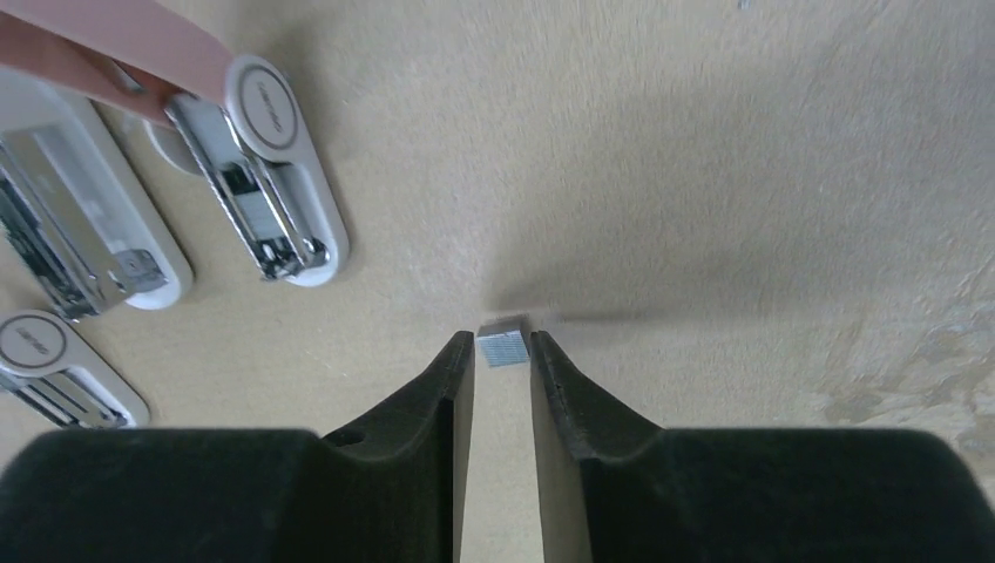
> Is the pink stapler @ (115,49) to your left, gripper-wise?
Yes
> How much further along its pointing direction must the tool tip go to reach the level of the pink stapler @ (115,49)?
1.2 centimetres
